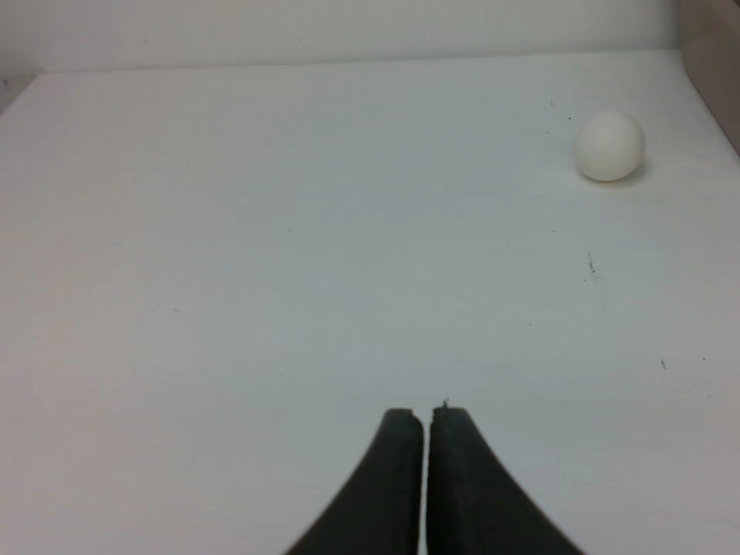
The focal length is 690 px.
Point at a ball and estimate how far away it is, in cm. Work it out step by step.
Location: (608, 147)
Edges: (573, 147), (645, 147)
Size in the image = 645 - 573 = 72 px
Physical size: about 4.0 cm
Depth = focal length * physical size / size in the image = 690 * 4.0 / 72 = 38.3 cm
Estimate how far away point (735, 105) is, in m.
0.42
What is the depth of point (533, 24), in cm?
54.3
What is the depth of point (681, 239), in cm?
37.2
